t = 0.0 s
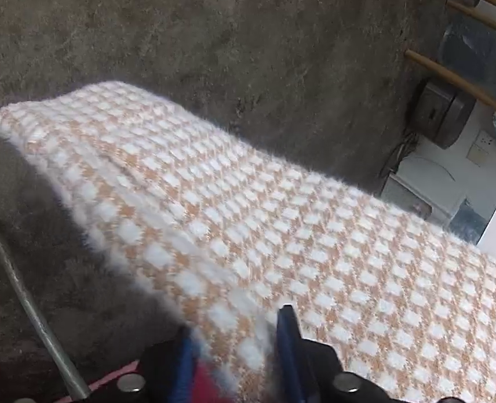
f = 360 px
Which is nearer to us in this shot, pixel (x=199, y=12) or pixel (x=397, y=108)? pixel (x=199, y=12)
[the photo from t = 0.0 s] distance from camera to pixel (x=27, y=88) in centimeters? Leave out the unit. 30.1
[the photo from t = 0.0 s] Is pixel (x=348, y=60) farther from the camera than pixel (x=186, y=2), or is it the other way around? pixel (x=348, y=60)
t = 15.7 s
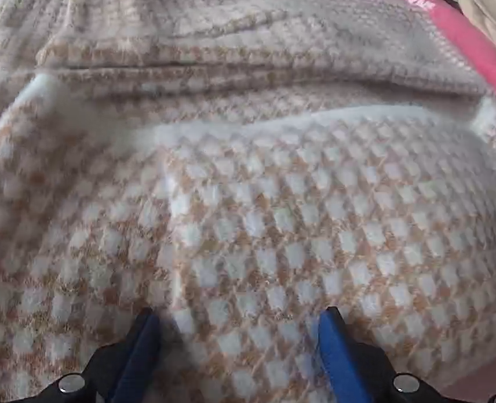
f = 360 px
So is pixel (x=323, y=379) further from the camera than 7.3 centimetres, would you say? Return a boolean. True
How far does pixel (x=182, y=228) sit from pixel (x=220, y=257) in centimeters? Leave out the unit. 1.7
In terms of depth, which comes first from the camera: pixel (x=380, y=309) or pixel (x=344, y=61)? pixel (x=380, y=309)
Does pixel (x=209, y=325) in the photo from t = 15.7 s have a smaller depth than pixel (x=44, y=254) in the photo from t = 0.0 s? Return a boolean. True
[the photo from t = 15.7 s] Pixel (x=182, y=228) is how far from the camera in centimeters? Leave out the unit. 12.5
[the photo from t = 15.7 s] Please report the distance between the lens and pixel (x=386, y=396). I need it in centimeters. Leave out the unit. 7.2
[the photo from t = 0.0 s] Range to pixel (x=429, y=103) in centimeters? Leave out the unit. 119.3
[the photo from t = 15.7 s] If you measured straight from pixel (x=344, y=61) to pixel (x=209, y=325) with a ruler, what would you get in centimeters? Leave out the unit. 17.6
